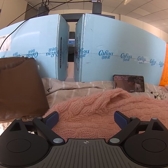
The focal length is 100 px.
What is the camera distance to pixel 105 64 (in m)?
0.323

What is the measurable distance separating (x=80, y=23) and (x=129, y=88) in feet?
0.972

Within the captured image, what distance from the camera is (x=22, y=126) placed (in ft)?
0.231

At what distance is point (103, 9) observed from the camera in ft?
9.625

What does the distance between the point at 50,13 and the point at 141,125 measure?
455.1 cm

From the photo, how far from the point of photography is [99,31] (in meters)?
0.280

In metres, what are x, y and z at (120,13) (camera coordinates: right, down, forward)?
(1.472, -2.952, 2.987)

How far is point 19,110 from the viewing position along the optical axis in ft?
0.487

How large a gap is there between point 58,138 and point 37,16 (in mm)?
396

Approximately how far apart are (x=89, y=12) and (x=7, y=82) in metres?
4.215

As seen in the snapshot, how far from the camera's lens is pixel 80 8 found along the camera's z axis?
3.034 metres

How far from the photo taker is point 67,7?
2877 millimetres

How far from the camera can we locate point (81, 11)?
10.315 feet

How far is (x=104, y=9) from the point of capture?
2922mm

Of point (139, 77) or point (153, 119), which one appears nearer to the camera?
point (153, 119)

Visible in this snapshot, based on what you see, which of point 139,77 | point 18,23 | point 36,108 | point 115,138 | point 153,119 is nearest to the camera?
point 115,138

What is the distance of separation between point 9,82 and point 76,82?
0.685 feet

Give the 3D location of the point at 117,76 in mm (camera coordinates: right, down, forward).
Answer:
(122, -28, 341)

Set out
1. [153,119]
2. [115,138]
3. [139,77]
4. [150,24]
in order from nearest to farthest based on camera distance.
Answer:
[115,138] < [153,119] < [139,77] < [150,24]

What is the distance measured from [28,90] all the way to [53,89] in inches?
3.22

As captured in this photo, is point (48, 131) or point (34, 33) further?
point (34, 33)

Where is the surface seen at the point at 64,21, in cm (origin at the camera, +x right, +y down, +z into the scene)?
(-7.6, -24.2, 30.9)

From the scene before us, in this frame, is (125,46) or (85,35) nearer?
(85,35)
